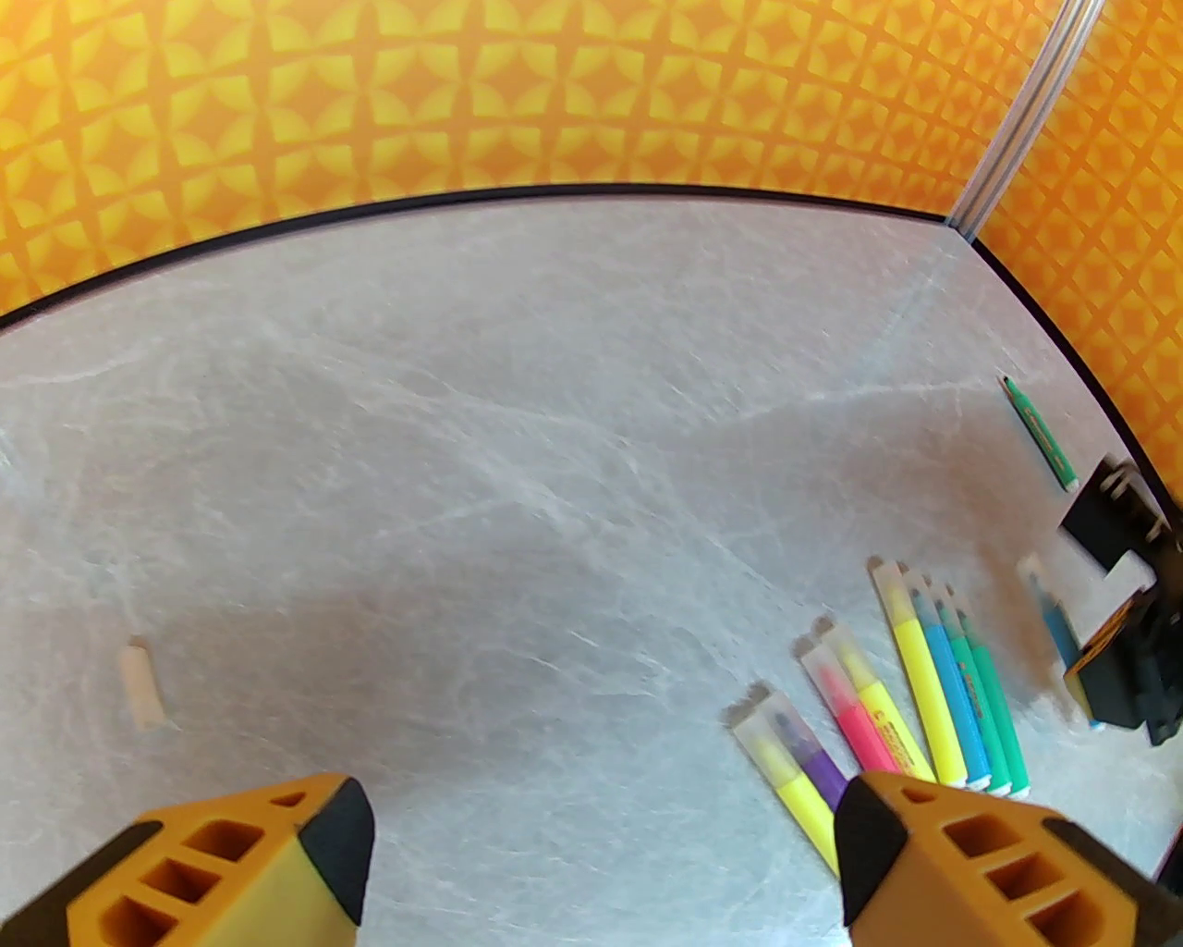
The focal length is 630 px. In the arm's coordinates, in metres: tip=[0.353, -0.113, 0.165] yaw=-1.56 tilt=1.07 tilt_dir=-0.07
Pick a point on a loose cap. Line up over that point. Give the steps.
Loose cap: pixel (142, 690)
Where the gripper would land: (497, 831)
Error right in the picture ≈ -0.167 m
Error up in the picture ≈ 0.038 m
Picture right, in the arm's axes = (cos(yaw), sin(yaw)) = (cos(-1.56), sin(-1.56)) = (0.011, -1.000)
Picture up, in the arm's axes = (-sin(yaw), cos(yaw)) = (1.000, 0.011)
Move = error right × picture right + error up × picture up = -0.167 × (0.011, -1.000) + 0.038 × (1.000, 0.011) = (0.036, 0.167) m
Goal = tip + move = (0.353, -0.113) + (0.036, 0.167) = (0.389, 0.054) m
Length of the move = √(0.036² + 0.167²) = 0.171 m
Lined up before moving (within 0.02 m)? 0.171 ≥ 0.02, so no
